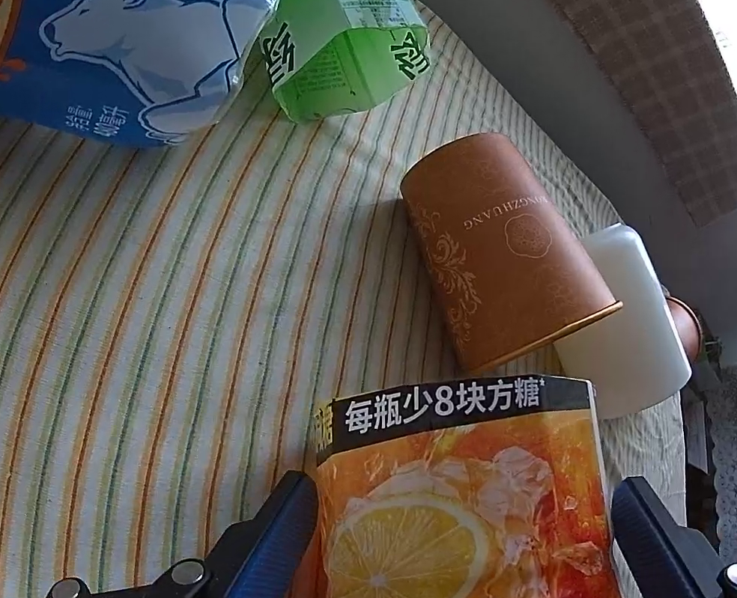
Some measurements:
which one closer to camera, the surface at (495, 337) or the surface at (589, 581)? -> the surface at (589, 581)
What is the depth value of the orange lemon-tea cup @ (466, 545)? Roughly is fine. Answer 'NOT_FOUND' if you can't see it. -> around 8 cm
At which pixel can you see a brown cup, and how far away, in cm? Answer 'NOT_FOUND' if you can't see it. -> (504, 261), 15 cm
